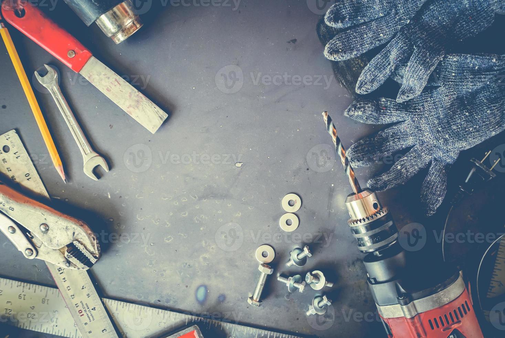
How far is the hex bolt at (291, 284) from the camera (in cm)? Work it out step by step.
Edge pixels: (279, 281), (304, 281)
Physical size ≈ 2.7 cm
Size in pixels = 304 - 279 = 25 px
Focal length ≈ 590 px
Distance = focal length · physical size / size in pixels = 590 · 2.7 / 25 = 63.7 cm
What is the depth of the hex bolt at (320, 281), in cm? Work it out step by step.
Edge pixels: (305, 275), (332, 285)
Physical size ≈ 3.1 cm
Size in pixels = √((332 - 305)² + (285 - 275)²) = 29 px
Distance = focal length · physical size / size in pixels = 590 · 3.1 / 29 = 63.1 cm
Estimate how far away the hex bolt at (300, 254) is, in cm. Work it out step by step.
Edge pixels: (286, 265), (308, 246)
Physical size ≈ 3.1 cm
Size in pixels = √((308 - 286)² + (265 - 246)²) = 29 px
Distance = focal length · physical size / size in pixels = 590 · 3.1 / 29 = 63.1 cm
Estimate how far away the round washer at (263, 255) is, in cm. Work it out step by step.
Edge pixels: (254, 254), (275, 254)
Physical size ≈ 2.2 cm
Size in pixels = 275 - 254 = 21 px
Distance = focal length · physical size / size in pixels = 590 · 2.2 / 21 = 61.8 cm
